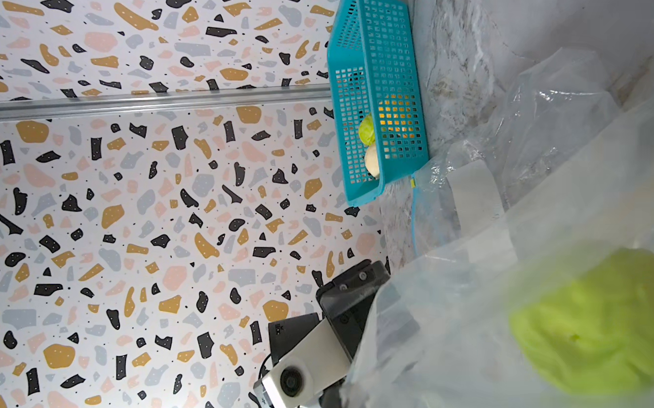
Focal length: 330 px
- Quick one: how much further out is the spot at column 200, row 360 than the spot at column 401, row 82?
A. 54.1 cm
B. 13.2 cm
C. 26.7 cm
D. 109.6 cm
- C
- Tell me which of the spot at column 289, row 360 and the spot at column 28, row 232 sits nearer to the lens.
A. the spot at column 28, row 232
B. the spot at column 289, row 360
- B
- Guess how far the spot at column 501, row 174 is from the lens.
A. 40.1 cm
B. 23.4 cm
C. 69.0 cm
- A
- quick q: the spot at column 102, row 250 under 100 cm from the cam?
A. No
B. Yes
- B
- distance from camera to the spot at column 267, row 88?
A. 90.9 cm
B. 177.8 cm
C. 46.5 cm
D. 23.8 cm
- A
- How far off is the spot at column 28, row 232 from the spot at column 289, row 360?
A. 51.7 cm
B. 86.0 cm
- B
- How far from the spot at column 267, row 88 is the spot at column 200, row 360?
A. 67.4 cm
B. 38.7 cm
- A
